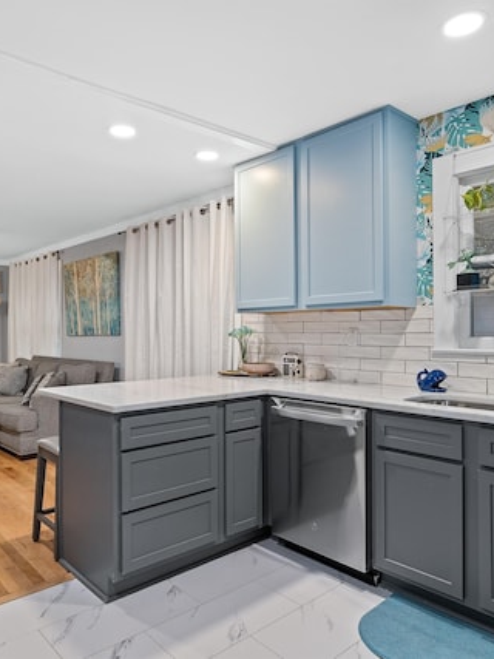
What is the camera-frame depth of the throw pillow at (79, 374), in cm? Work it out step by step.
Edge pixels: (65, 375), (97, 373)
Actual size across the line of sight: about 34.6 cm
Apparent size = sqrt((97 - 65)^2 + (375 - 373)^2) = 32 px
Focal length: about 510 px
Depth = focal length * actual size / apparent size = 510 * 34.6 / 32 = 551.4 cm
